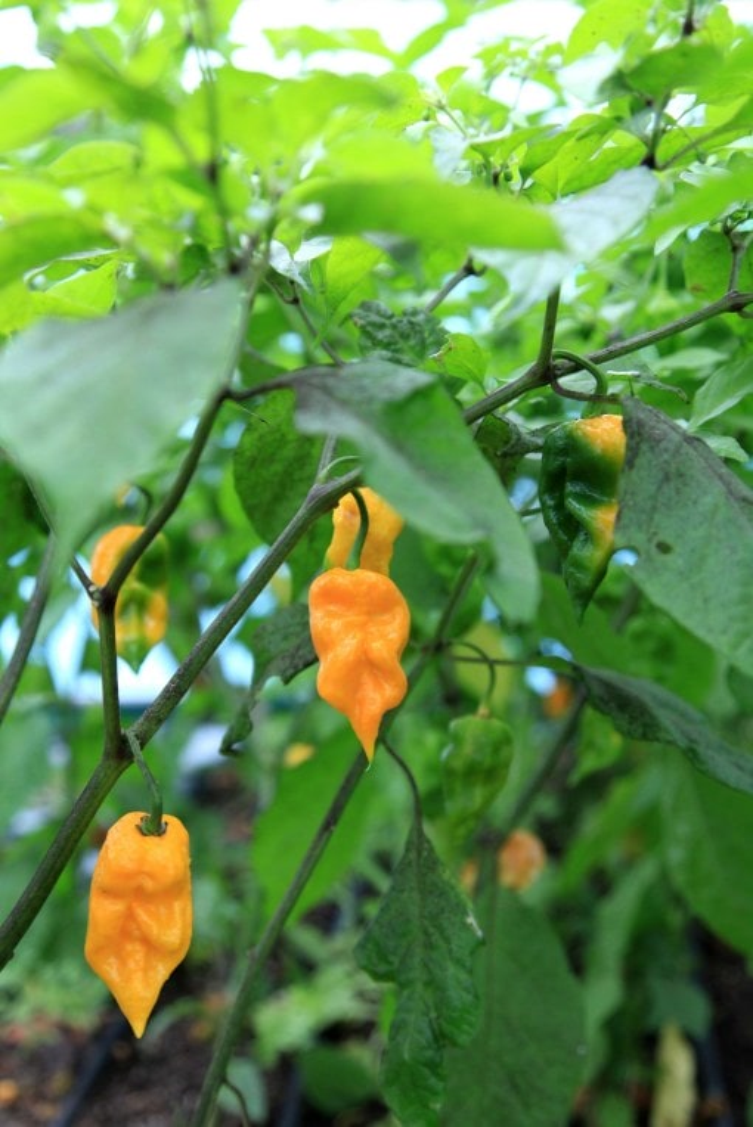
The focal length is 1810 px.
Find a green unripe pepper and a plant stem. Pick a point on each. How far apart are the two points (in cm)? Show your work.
Green unripe pepper: at (582, 497), depth ≈ 46.3 cm
Plant stem: at (306, 872), depth ≈ 55.1 cm
Gap in the image plane ≈ 13.3 cm
Depth gap = 55.1 − 46.3 = 8.8 cm
Straight-line distance = √(gap in the image plane² + depth gap²) = √(13.3² + 8.8²) = 15.9 cm
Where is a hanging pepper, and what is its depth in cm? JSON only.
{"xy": [141, 913], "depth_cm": 46.6}
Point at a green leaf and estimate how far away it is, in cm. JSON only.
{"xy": [423, 465], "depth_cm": 39.3}
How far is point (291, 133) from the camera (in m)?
0.397
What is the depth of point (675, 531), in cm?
43.9
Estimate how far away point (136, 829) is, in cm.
47.1
